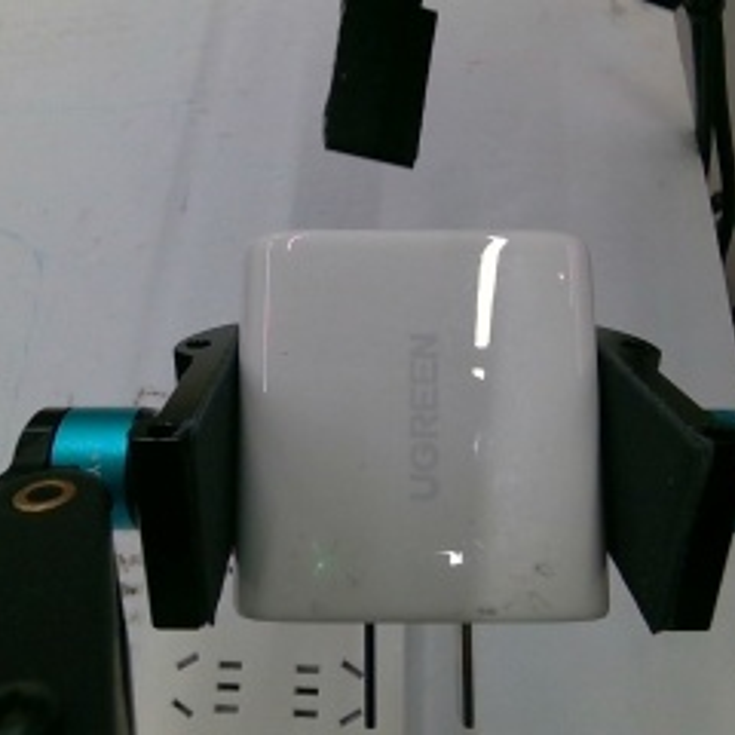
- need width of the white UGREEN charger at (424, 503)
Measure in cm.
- 4.8 cm.
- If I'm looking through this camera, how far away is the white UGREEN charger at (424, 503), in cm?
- 8.8 cm.
